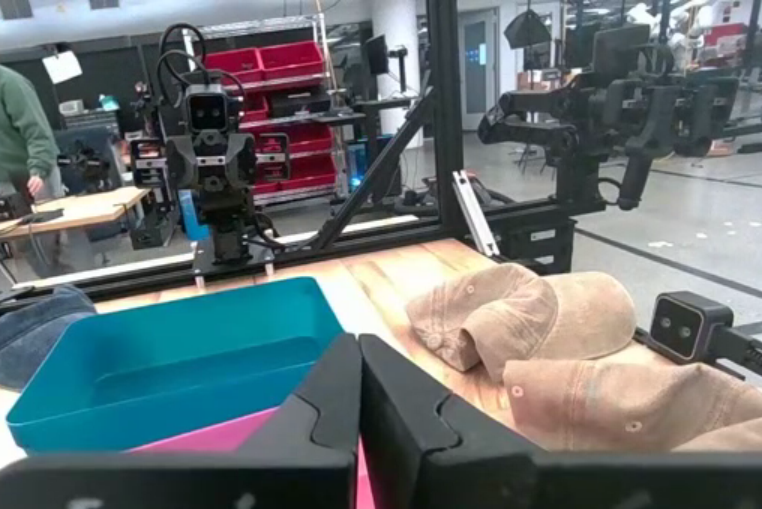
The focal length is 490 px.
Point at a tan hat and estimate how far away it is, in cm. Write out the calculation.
Location: (498, 316)
Edge pixels: (425, 342), (625, 291)
Size in the image = √((625 - 425)² + (342 - 291)²) = 206 px
True size ≈ 17.6 cm
Distance from the camera = focal length · true size / size in the image = 490 · 17.6 / 206 = 41.9 cm
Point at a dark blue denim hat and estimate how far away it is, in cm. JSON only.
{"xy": [2, 346], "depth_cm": 55.6}
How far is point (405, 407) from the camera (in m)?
0.071
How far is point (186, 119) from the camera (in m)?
0.544
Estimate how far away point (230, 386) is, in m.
0.323
